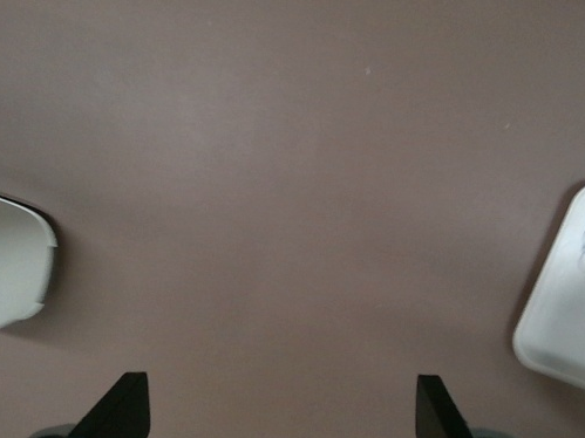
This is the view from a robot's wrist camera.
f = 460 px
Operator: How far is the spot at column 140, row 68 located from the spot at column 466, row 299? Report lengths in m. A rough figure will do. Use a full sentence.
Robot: The actual distance between the spot at column 140, row 68 and the spot at column 466, row 299 is close to 0.45 metres.
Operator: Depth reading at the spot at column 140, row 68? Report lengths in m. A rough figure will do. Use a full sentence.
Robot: Relative to the camera, the spot at column 140, row 68 sits at a depth of 0.52 metres.
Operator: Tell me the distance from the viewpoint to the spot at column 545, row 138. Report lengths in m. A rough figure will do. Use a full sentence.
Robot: The spot at column 545, row 138 appears at a camera distance of 0.49 metres.
